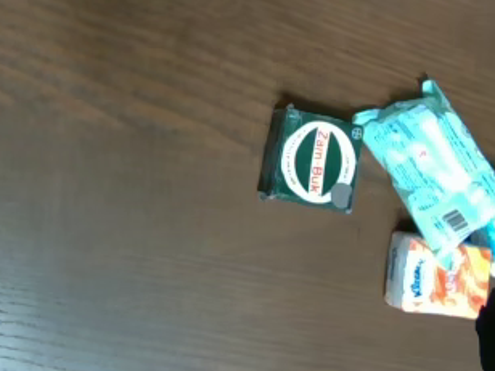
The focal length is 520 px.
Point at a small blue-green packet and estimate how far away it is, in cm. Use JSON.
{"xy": [454, 193], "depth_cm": 37.3}
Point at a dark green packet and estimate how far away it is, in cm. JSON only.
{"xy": [314, 142], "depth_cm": 35.8}
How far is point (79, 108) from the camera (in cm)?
33.8
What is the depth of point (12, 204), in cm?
32.3
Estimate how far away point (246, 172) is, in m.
0.37
